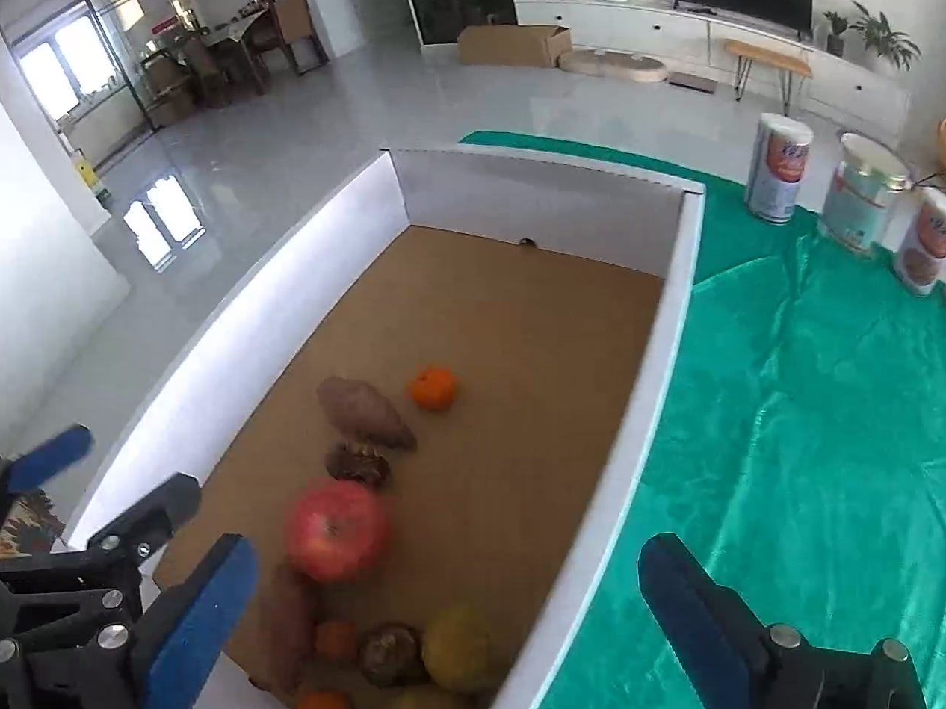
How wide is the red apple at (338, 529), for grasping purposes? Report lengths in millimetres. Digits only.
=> 58
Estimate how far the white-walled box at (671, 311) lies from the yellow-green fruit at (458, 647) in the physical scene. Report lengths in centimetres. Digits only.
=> 22.0
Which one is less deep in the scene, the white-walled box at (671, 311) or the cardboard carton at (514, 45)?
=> white-walled box
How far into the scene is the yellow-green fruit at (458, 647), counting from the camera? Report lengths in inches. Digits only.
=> 8.7
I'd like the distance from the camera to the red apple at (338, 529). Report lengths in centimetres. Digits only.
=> 26.2
